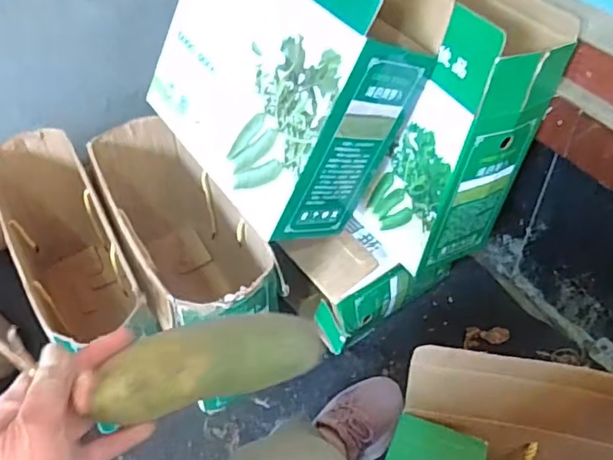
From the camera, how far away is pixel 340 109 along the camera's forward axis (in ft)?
2.083

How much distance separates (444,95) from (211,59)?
306 millimetres

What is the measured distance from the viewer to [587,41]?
658mm

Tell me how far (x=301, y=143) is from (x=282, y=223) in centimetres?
10.4

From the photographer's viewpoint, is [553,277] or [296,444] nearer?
[296,444]

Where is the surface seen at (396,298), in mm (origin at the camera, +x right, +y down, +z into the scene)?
(136, 104, 896)

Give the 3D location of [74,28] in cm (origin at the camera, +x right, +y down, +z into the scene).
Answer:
(-40.7, -35.5, 102.6)

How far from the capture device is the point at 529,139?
0.733 m

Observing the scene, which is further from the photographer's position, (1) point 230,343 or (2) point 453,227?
(2) point 453,227

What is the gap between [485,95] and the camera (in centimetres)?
63.2

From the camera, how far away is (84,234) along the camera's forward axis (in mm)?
998

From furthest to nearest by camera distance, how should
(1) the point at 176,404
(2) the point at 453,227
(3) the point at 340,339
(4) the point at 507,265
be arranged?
(4) the point at 507,265 > (3) the point at 340,339 > (2) the point at 453,227 > (1) the point at 176,404

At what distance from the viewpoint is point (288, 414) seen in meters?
0.847

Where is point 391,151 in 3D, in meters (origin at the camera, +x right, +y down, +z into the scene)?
(0.113, -0.104, 0.787)

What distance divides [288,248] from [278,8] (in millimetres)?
334

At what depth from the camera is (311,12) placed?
2.068 ft

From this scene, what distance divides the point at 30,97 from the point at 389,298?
0.731 meters

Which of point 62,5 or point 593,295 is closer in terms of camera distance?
point 593,295

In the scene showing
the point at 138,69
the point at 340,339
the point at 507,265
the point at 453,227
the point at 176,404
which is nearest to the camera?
the point at 176,404

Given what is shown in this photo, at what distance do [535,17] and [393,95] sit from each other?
0.600 ft

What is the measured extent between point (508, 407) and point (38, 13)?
3.089 ft

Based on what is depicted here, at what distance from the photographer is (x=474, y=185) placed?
0.728 m

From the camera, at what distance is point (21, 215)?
0.909 meters
